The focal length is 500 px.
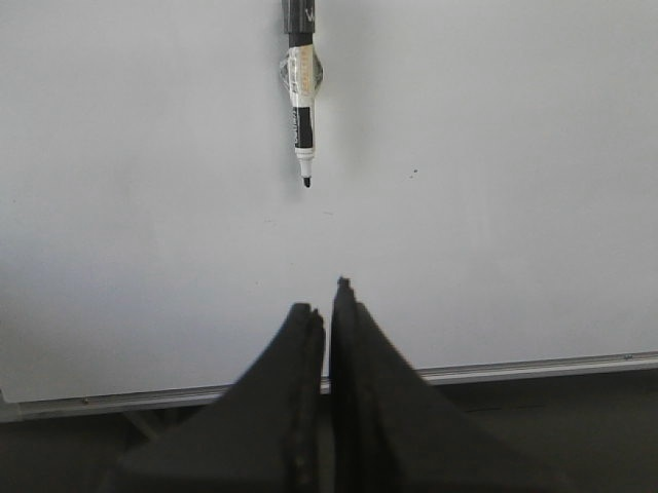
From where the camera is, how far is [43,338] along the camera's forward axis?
0.419 metres

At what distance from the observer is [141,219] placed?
38.8 centimetres

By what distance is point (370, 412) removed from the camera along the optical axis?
71mm

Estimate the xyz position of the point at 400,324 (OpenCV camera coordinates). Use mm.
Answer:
(61, 86, 433)

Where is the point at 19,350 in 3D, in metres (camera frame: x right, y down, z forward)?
(-0.258, 0.106, 0.422)

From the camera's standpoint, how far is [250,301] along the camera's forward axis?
1.370 feet

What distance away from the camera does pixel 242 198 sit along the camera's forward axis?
38.7 centimetres

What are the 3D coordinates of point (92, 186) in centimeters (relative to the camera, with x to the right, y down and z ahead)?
(-17.7, -2.8, 37.7)

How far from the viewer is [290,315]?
0.360 ft

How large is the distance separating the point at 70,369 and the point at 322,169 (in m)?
0.274

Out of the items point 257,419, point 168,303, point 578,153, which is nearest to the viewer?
point 257,419

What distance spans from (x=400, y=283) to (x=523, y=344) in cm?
12.9

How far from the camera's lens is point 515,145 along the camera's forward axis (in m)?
0.384

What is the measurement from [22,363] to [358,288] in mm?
289

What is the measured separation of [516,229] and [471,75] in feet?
0.423

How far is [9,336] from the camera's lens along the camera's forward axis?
1.367 feet

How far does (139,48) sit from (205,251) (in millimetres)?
154

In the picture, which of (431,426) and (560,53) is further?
(560,53)

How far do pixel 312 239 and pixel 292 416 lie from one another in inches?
13.25

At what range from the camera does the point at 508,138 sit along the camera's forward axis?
1.252ft

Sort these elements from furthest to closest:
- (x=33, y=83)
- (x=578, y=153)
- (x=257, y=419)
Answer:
(x=578, y=153)
(x=33, y=83)
(x=257, y=419)

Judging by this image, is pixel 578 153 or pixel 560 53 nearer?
pixel 560 53
